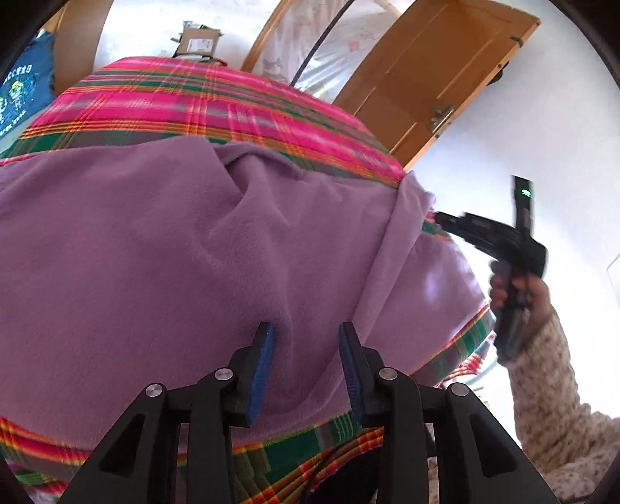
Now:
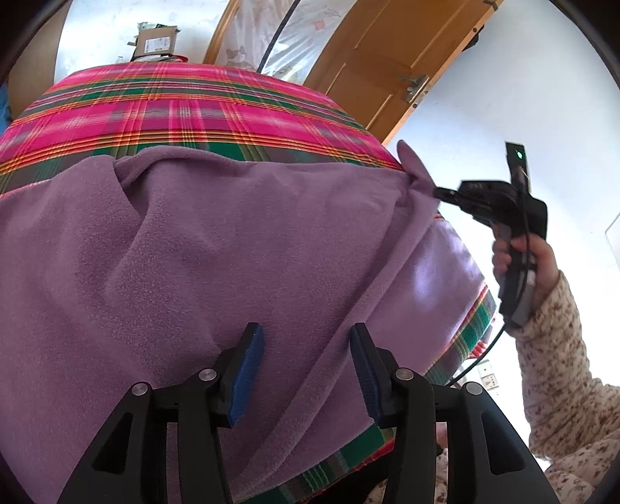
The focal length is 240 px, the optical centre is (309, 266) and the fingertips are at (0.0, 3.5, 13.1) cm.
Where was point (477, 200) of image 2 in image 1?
[480, 235]
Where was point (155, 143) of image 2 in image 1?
[221, 139]
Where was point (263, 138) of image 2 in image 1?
[309, 151]
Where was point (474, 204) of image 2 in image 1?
[476, 238]
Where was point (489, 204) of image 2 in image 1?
[492, 242]
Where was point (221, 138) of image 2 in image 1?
[275, 145]
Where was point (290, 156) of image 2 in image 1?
[330, 170]
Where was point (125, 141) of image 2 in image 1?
[192, 131]
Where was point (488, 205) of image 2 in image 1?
[490, 242]
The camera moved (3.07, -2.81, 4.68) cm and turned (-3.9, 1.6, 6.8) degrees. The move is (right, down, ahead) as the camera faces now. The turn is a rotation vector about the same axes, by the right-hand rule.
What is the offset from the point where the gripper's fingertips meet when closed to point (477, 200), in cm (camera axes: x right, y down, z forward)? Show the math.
Same point in image 1: (480, 235)
Lens distortion: too large to triangulate
Depth by eye ≈ 19.3 cm
Right of the camera ≈ 17.1 cm
Down from the camera ≈ -6.7 cm
From the fingertips = (right, down, depth) - fingertips = (17.1, -6.7, 19.3) - (0.0, 3.5, 13.1) = (17.1, -10.2, 6.2) cm
Between the fingers? no
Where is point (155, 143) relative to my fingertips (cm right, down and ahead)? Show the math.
Same point in image 1: (221, 139)
Lens distortion: too large to triangulate
Depth by eye ≈ 19.3 cm
Right of the camera ≈ -16.6 cm
Down from the camera ≈ -13.2 cm
From the fingertips = (right, down, depth) - fingertips = (-16.6, -13.2, 19.3) - (0.0, 3.5, 13.1) = (-16.6, -16.7, 6.2) cm
Between the fingers? no
